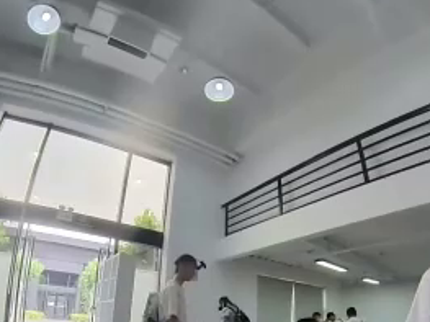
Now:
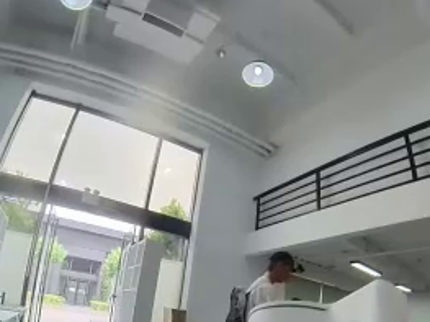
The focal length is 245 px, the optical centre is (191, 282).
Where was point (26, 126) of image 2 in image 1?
[0, 147]
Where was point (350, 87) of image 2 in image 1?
[307, 96]
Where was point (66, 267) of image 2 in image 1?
[43, 281]
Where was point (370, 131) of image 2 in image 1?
[326, 138]
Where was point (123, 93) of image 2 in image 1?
[92, 112]
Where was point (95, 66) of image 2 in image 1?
[64, 87]
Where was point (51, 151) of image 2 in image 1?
[25, 170]
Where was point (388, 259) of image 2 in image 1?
[352, 255]
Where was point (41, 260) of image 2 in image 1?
[21, 278]
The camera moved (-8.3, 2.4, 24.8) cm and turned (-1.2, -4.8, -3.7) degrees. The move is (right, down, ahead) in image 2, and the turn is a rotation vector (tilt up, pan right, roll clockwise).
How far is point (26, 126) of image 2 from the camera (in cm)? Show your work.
In image 1: (0, 147)
Lens distortion: too large to triangulate
Depth ≈ 333.7 cm
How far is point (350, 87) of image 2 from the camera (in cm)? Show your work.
In image 1: (307, 96)
Lens distortion: too large to triangulate
Depth ≈ 311.4 cm
